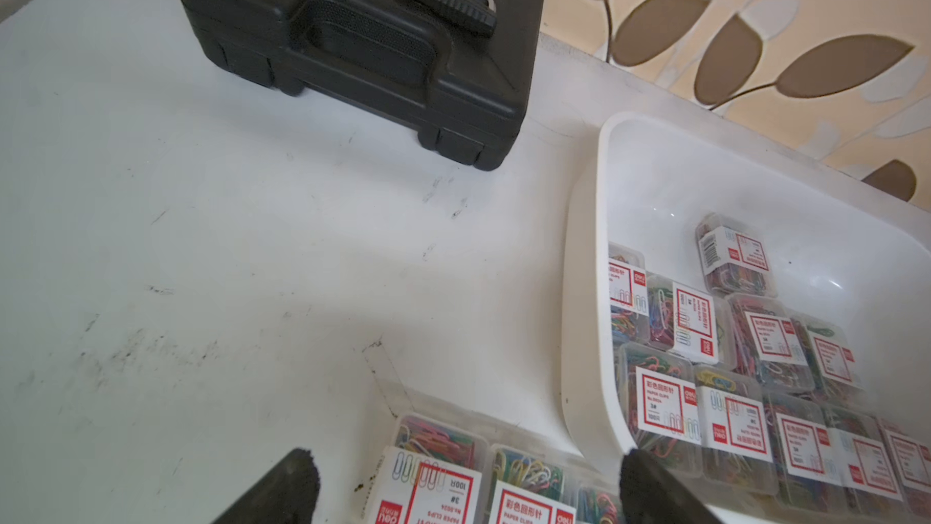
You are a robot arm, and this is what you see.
fingertips to the black case at (319, 28)	278 mm
